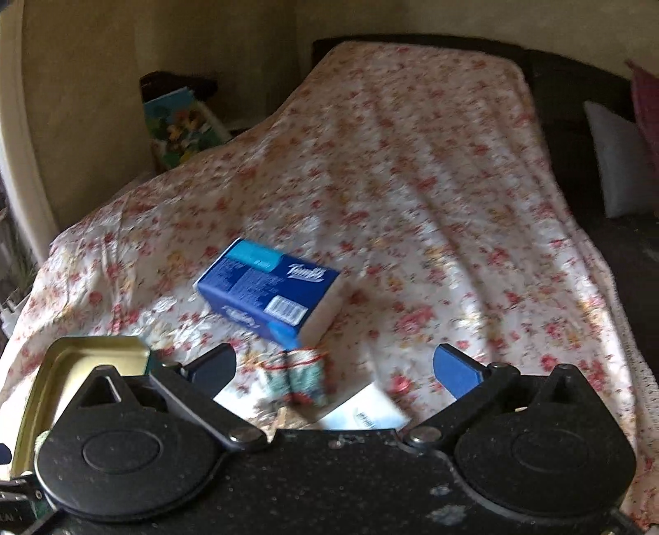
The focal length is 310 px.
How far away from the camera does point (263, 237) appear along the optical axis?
47.6 cm

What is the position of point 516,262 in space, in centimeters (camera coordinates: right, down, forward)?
(26.1, -1.3, 39.7)

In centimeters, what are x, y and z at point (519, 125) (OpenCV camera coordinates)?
(46.4, -37.3, 62.4)

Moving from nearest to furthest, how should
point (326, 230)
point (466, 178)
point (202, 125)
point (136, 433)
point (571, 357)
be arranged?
1. point (136, 433)
2. point (571, 357)
3. point (326, 230)
4. point (466, 178)
5. point (202, 125)

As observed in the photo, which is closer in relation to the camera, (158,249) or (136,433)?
(136,433)

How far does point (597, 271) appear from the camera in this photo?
1.325 feet

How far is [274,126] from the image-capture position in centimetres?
64.2

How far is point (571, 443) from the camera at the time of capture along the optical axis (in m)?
0.041

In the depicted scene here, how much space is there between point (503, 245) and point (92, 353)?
621mm

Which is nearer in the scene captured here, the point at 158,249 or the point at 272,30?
the point at 158,249

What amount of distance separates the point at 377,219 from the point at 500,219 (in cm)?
21.9

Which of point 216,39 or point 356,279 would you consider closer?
point 356,279

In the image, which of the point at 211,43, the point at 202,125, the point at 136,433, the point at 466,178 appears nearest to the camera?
the point at 136,433

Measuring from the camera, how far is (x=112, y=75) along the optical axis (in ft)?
1.444

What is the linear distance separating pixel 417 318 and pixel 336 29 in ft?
3.864

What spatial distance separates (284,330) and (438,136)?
597mm

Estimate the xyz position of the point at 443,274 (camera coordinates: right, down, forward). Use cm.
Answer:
(13.7, 0.4, 38.3)

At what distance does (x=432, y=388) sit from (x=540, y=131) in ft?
2.830

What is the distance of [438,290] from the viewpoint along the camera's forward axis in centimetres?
36.5

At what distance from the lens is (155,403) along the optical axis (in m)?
0.069

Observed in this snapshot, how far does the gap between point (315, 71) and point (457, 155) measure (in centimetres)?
53.7

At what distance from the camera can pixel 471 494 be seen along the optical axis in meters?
0.037

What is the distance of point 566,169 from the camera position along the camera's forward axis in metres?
0.731
